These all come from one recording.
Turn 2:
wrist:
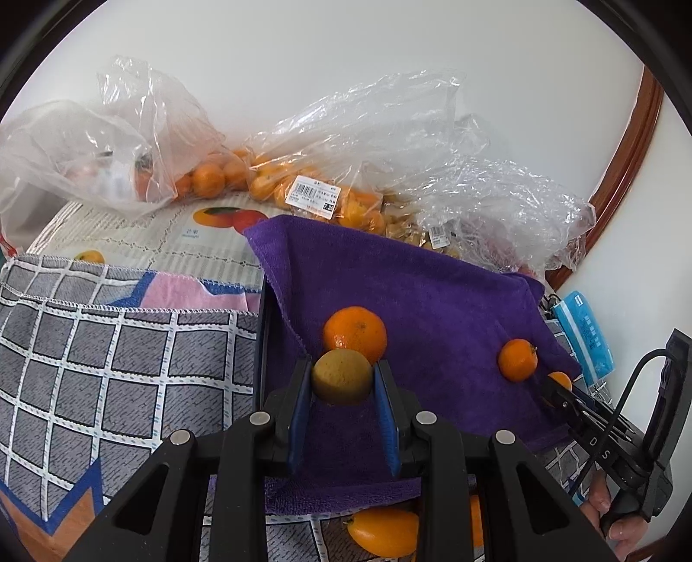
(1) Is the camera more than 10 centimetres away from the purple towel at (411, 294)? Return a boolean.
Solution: true
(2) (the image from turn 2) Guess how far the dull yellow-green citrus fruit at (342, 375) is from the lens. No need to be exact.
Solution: 10 centimetres
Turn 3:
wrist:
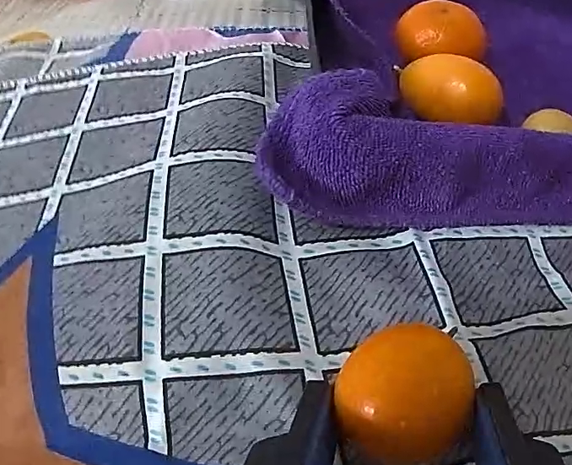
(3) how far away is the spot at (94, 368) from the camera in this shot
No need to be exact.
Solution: 13 centimetres
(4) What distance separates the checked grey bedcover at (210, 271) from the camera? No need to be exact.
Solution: 14 centimetres
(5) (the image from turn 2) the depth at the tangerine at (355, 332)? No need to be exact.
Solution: 16 centimetres
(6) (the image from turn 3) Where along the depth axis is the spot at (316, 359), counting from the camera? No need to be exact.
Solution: 13 centimetres
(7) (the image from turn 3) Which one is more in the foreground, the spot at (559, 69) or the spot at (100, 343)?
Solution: the spot at (100, 343)
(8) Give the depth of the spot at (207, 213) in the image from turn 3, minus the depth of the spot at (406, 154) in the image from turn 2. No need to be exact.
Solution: -13 centimetres
